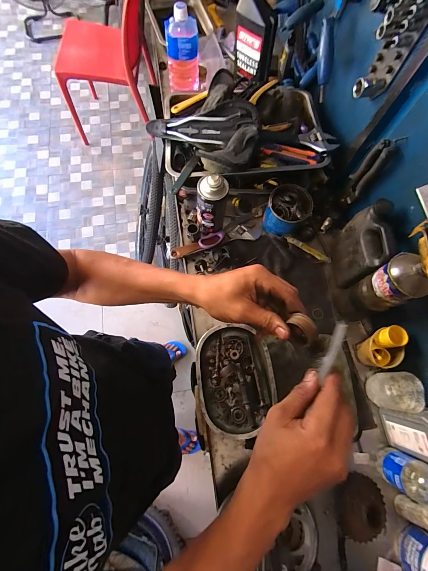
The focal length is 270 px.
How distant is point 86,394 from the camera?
0.273 meters

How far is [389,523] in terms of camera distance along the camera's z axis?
53.7cm

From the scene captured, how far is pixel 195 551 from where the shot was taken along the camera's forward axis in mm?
284

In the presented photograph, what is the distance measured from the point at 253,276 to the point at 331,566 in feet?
1.954

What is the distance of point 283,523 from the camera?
264 mm

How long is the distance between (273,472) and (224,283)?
19.7 cm

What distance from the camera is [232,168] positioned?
0.614 m

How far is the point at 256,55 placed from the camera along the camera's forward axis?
2.392 ft

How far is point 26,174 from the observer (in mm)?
1716

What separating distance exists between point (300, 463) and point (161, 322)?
4.111ft

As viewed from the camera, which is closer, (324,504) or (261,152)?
(324,504)

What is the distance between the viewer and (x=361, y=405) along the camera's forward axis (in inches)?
22.55

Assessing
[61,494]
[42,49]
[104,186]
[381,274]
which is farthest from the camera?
[42,49]

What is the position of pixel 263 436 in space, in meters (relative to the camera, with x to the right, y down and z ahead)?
(0.052, 0.157, 0.279)

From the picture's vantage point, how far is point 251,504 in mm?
268

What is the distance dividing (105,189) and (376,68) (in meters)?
1.570

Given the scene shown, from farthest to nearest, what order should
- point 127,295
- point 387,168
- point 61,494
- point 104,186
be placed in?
point 104,186 > point 387,168 > point 127,295 > point 61,494

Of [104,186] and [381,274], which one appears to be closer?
[381,274]

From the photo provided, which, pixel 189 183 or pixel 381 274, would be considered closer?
pixel 381 274

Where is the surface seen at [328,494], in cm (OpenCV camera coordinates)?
(23.3, 42.5, 54.8)

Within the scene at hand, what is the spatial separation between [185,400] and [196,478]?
338 millimetres

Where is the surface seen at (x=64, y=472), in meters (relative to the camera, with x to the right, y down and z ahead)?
(-0.116, 0.145, 0.210)

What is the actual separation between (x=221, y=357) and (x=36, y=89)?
94.87 inches
